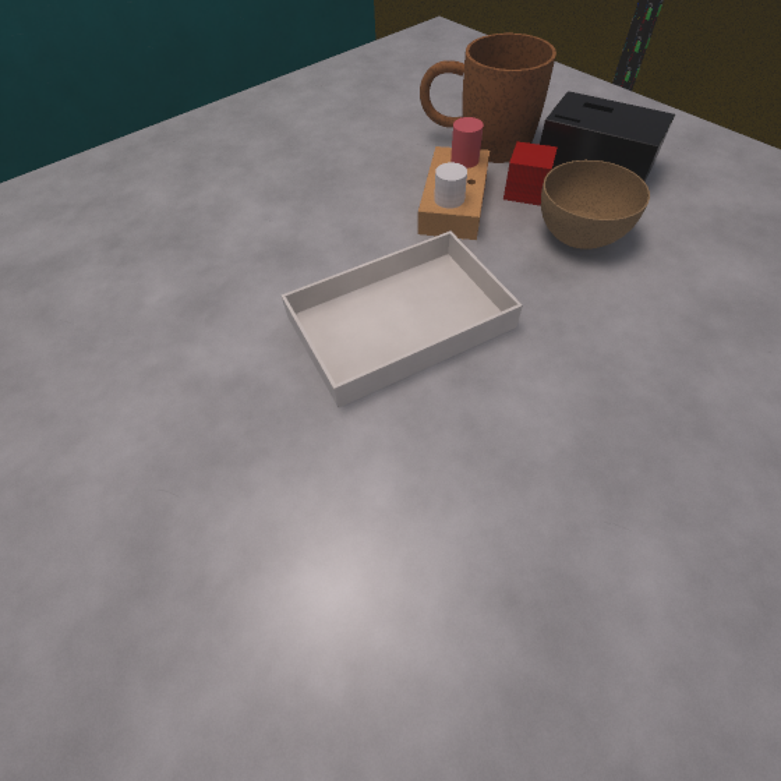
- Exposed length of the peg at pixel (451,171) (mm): 25mm
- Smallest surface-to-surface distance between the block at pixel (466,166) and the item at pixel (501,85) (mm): 16mm
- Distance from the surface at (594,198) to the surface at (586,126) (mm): 66mm
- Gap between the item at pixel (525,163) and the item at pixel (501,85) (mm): 23mm
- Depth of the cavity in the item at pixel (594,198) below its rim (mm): 38mm
